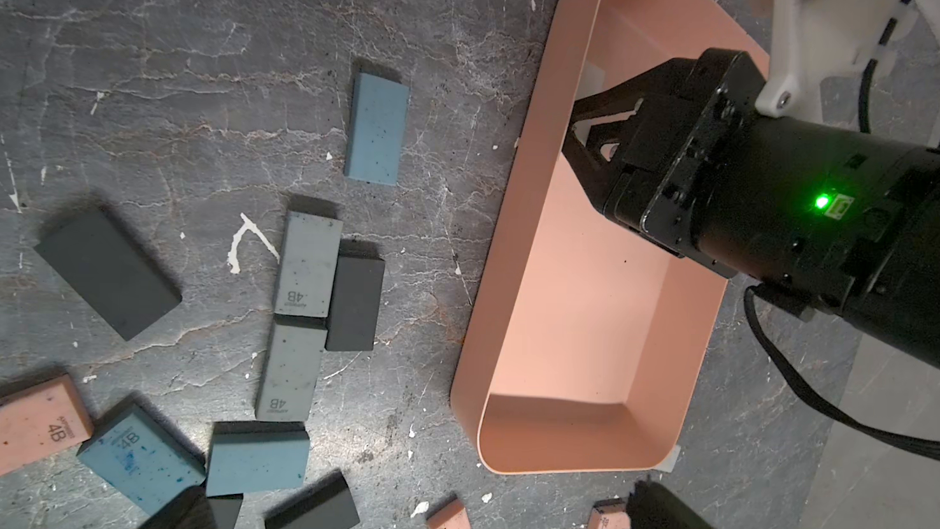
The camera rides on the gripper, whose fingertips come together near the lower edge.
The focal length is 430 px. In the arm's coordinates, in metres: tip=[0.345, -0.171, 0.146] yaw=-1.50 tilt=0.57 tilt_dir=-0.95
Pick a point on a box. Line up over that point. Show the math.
Box: pixel (574, 316)
Going straight down, the gripper lands at: (300, 344)
Error right in the picture: about 0.183 m
Error up in the picture: about -0.014 m (measured in the arm's xy plane; from this camera angle, the point appears above the landing spot)
Picture right, in the arm's axes = (cos(yaw), sin(yaw)) = (cos(-1.50), sin(-1.50)) = (0.071, -0.997)
Picture up, in the arm's axes = (-sin(yaw), cos(yaw)) = (0.997, 0.071)
Move = error right * picture right + error up * picture up = 0.183 * (0.071, -0.997) + (-0.014) * (0.997, 0.071) = (-0.001, -0.183) m
Goal = tip + move = (0.345, -0.171) + (-0.001, -0.183) = (0.344, -0.354) m
Length of the move = sqrt((-0.001)^2 + (-0.183)^2) = 0.183 m
Lined up to begin with (within 0.02 m)? 0.183 >= 0.02, so no
